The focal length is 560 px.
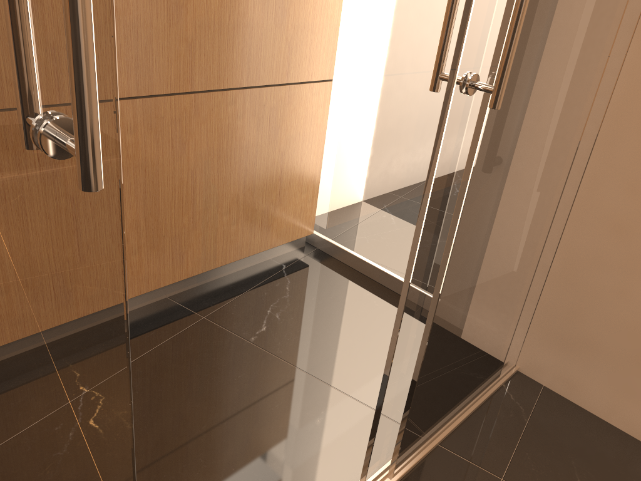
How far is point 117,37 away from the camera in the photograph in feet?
6.01

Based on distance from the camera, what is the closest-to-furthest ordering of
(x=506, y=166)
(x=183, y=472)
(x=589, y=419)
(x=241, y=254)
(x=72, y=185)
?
(x=72, y=185)
(x=506, y=166)
(x=183, y=472)
(x=589, y=419)
(x=241, y=254)

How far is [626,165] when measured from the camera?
73.2 inches

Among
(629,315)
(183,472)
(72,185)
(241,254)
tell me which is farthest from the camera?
(241,254)

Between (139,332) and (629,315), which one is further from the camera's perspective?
(139,332)

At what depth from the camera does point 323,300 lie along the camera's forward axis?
2652mm

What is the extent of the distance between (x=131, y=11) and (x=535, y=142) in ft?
4.40

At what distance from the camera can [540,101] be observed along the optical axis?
4.66ft

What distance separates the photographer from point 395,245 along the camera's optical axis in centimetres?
273

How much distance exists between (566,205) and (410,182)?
2.55 feet

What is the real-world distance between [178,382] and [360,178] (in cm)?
133

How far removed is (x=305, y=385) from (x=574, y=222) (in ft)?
3.82

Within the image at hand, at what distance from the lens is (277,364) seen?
221 cm

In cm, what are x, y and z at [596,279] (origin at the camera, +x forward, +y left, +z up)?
(203, -101, -14)

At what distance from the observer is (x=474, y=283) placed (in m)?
1.60

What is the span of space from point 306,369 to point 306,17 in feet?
4.86

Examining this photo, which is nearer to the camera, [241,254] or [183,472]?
[183,472]

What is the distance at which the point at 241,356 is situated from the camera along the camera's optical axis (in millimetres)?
2225

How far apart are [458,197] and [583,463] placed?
3.99ft

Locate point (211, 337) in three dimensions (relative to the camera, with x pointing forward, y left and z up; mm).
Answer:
(2309, 452, -402)

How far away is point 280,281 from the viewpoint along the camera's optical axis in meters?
2.76

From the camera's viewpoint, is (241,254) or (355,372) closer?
(355,372)

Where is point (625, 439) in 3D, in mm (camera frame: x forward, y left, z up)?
(2067, -1134, -740)
